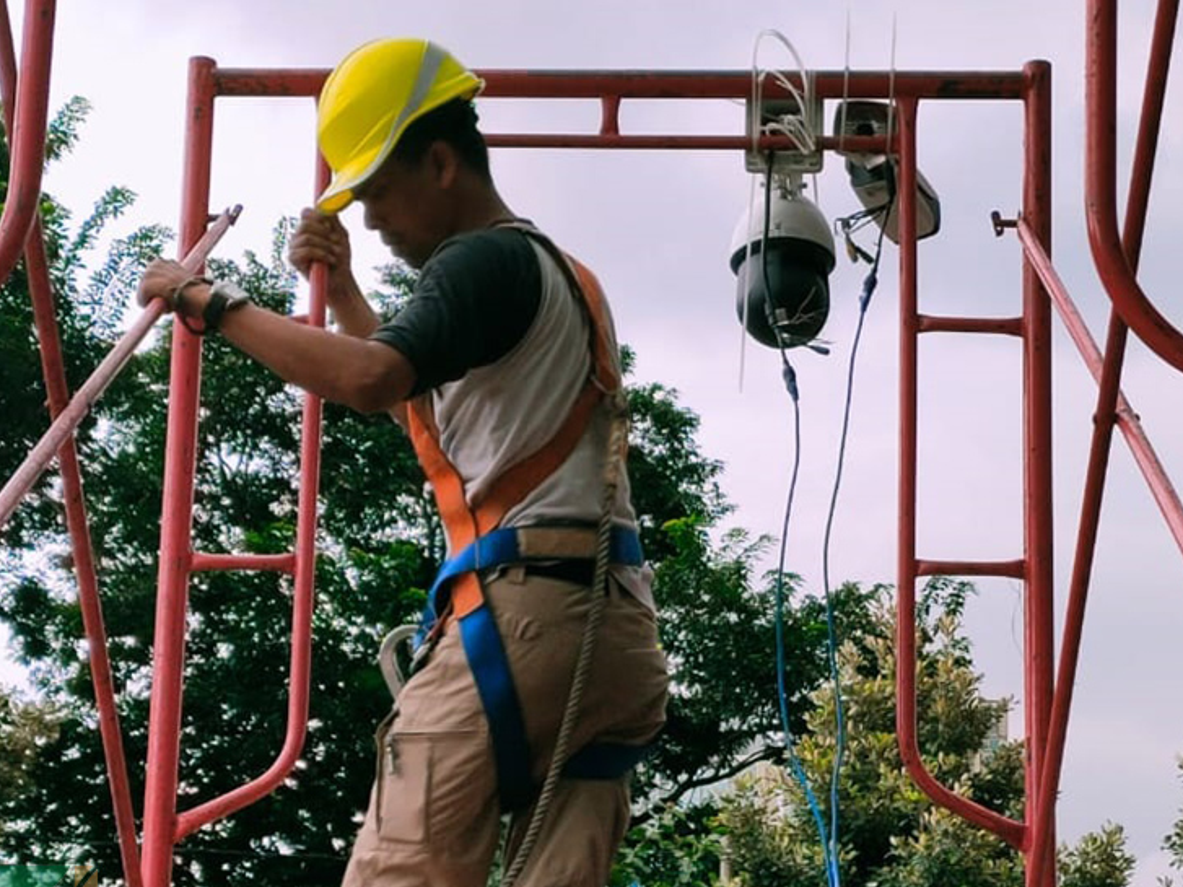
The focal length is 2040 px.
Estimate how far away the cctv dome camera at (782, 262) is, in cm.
435.2
